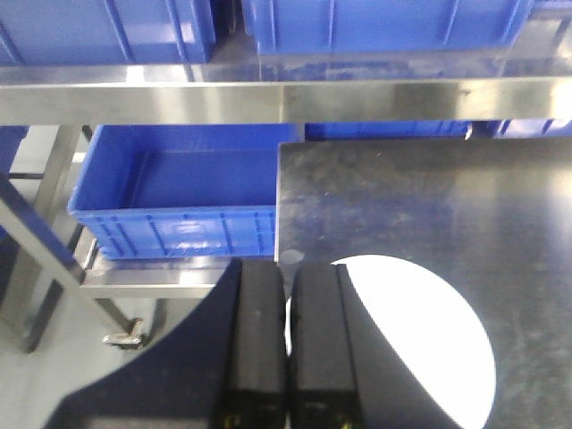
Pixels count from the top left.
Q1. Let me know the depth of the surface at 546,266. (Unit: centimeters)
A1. 44.2 cm.

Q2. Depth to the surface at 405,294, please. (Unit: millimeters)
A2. 435 mm.

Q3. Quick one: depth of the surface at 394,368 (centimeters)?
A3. 7.7 cm.

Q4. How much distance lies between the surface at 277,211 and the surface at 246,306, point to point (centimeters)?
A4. 41.0 cm.

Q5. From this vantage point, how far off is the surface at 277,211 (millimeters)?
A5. 506 mm.

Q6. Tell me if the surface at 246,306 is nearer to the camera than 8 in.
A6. Yes.

